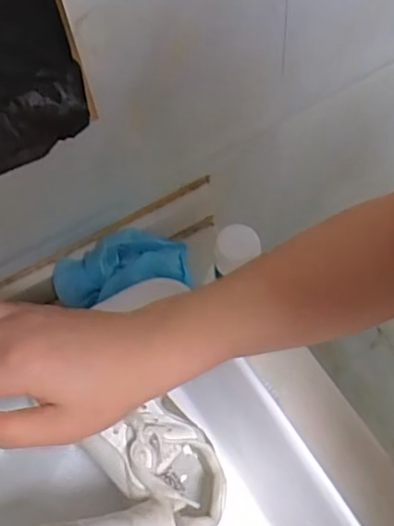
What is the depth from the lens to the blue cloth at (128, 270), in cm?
63.7
